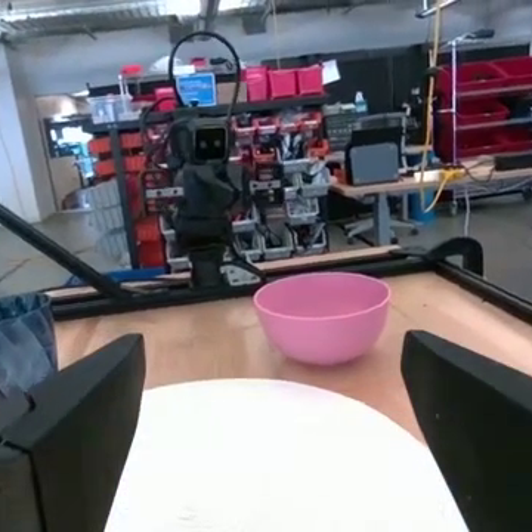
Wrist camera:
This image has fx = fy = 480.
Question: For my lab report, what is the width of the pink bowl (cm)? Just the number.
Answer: 12.8

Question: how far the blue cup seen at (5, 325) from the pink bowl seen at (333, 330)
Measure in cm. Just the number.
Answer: 31.2

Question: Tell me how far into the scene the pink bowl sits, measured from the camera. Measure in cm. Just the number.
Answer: 46.6

